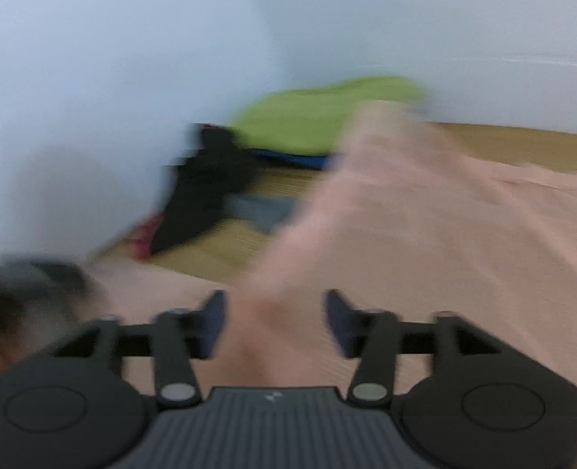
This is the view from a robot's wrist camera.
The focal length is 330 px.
What's the depth of the spot at pixel (345, 45) in this frame (metres)? Reply in plain English. Answer: 0.73 m.
Looking at this photo, would you say the spot at pixel (210, 51) is nearer to the camera than the spot at pixel (466, 384)? Answer: No
Is the spot at pixel (196, 192) located more distant from the camera compared to the spot at pixel (218, 67)? Answer: No
Calculate the distance from the spot at pixel (210, 51) to the spot at pixel (194, 170). I need it in metres. Reply in plain English. Answer: I'd say 0.36 m.
Camera-to-spot at pixel (194, 170) range (metres)? Reply in plain English. Answer: Somewhere near 0.68 m.
